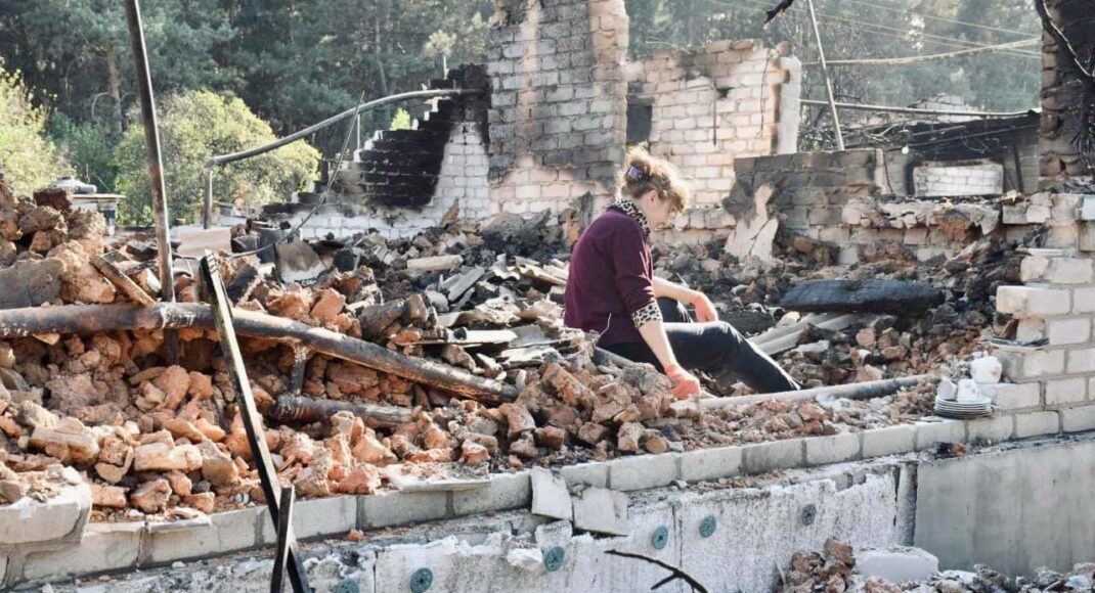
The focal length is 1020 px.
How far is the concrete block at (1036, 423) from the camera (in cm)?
495.3
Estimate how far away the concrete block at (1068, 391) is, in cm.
503.5
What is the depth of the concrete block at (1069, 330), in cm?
493.4
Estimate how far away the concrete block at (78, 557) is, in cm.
279.7
